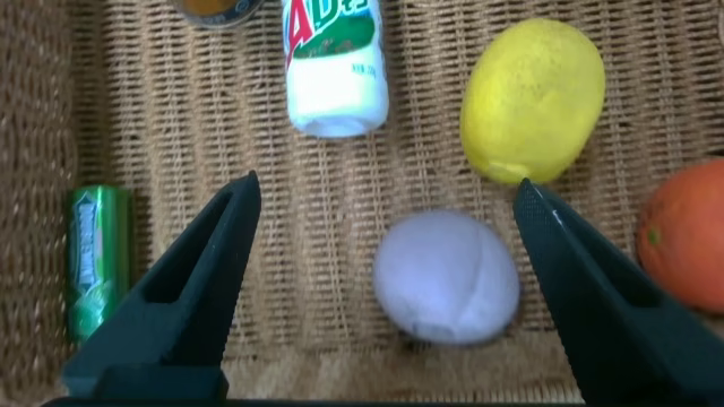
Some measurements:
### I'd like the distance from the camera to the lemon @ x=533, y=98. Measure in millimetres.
157 mm

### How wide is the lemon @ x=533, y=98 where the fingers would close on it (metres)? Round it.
0.06 m

